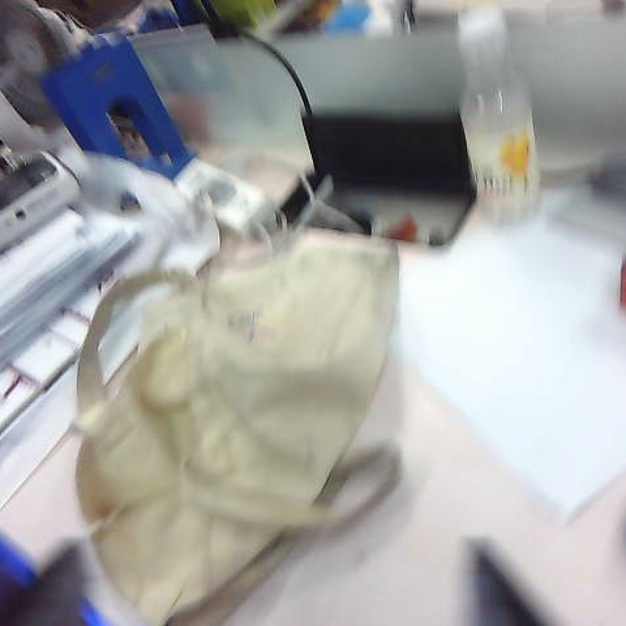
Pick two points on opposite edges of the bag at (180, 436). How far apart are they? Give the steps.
Real span ≈ 24.0 cm
Opposite edges: (85, 437), (352, 436)
Span in pixels = √((352 - 85)² + (437 - 436)²) = 267 px
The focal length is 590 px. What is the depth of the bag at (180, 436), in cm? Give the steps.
Distance from the camera = focal length · real span / span in pixels = 590 · 24.0 / 267 = 53.0 cm
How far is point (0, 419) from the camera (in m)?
0.653
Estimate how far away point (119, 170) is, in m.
0.858
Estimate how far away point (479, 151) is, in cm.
57.8
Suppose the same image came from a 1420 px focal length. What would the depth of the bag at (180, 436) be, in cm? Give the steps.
Distance from the camera = focal length · real span / span in pixels = 1420 · 24.0 / 267 = 127.6 cm
